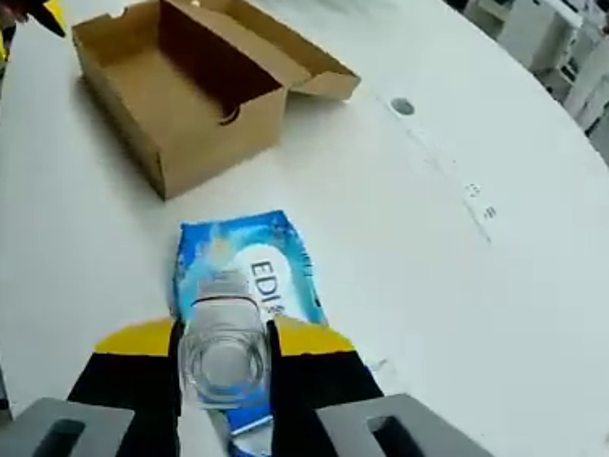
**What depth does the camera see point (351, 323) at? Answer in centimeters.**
It's 32 centimeters away.

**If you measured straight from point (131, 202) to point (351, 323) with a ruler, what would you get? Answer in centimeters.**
Around 26 centimeters, point to point.

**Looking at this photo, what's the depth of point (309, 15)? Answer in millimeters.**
604 millimeters.

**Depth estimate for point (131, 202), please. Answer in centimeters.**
About 33 centimeters from the camera.

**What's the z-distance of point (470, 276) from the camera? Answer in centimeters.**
About 38 centimeters.

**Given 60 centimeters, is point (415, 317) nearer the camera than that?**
yes

